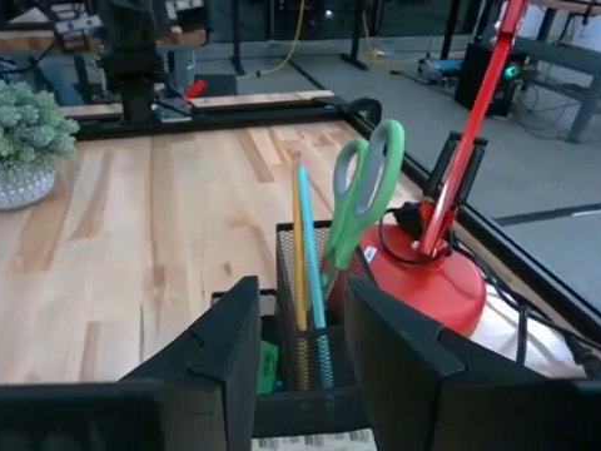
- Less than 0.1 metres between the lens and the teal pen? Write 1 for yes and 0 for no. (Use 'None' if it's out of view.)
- 0
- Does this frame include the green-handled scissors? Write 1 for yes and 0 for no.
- 1
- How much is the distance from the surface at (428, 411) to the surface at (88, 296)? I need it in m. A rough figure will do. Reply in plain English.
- Just about 0.37 metres.
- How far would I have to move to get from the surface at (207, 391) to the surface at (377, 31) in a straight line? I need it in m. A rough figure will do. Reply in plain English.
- I get 5.31 metres.
